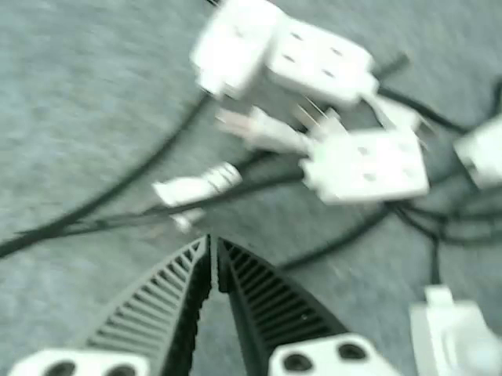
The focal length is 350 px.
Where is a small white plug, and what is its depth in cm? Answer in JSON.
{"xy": [260, 131], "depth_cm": 16.8}
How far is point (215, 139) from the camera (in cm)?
18.8
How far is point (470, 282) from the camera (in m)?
0.191
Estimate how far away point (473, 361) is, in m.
0.155
